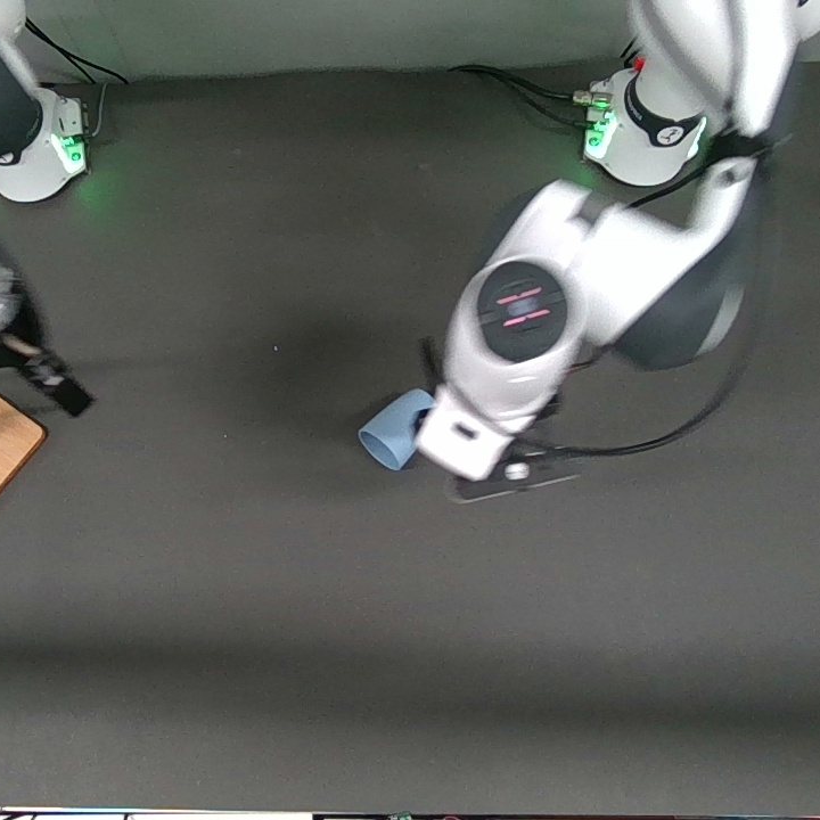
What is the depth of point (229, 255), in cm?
121.7
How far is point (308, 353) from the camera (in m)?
1.148
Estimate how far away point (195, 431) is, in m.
1.112
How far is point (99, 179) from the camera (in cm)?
127.5
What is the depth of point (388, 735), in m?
0.955
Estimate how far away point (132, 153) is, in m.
1.294
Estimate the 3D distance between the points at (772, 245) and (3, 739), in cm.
101.1
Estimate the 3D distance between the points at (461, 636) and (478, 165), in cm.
76.5
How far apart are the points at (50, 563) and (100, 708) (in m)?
0.210
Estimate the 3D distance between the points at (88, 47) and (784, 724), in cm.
147.9
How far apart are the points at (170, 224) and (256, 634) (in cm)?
67.7
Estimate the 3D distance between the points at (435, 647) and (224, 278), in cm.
64.6
